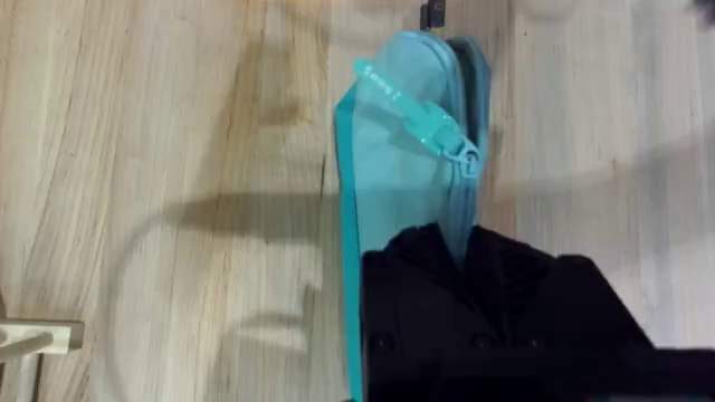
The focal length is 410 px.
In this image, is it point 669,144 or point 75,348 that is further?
point 669,144

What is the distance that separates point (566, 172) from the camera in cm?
29.2

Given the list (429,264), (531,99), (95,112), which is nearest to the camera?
(429,264)

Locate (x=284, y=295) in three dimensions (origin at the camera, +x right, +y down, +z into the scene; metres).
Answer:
(-0.046, 0.059, 0.266)

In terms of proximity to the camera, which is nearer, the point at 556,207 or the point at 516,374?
the point at 516,374

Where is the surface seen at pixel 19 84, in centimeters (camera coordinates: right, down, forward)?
(-22.2, -8.0, 26.9)

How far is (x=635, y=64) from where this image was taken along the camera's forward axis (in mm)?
306

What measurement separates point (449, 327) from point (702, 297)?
269 millimetres

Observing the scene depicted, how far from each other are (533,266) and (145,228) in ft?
0.759

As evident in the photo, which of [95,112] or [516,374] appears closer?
[516,374]

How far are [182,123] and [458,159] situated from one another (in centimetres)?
19.0

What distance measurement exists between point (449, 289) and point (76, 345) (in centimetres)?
23.3

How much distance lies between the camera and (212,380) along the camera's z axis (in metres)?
0.257

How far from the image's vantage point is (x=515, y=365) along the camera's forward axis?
0.340 feet

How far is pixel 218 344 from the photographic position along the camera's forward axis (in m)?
0.259

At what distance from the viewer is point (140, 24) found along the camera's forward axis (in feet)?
0.920

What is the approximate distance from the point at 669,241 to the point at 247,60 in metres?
0.326

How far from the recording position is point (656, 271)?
28.8 centimetres

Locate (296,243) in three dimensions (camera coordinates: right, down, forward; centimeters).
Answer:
(-3.8, 2.6, 27.1)

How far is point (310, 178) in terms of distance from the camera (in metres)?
0.277

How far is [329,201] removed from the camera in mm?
275

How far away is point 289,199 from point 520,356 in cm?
19.4

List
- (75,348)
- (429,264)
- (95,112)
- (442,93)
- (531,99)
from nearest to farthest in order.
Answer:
(429,264) → (442,93) → (75,348) → (95,112) → (531,99)
